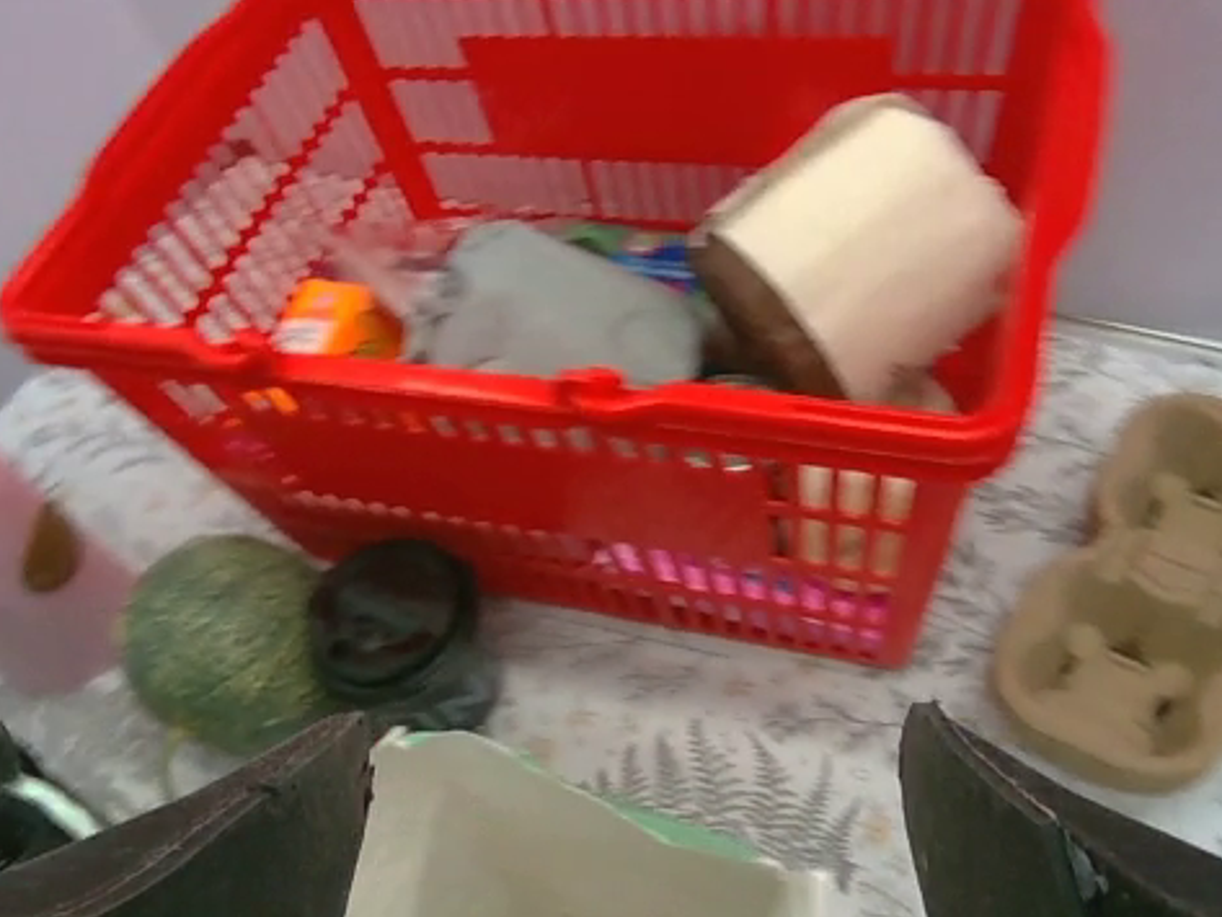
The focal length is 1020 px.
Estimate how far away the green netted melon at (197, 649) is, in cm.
49.6
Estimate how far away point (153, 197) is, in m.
0.507
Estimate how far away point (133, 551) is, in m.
0.688
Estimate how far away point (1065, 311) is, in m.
0.653
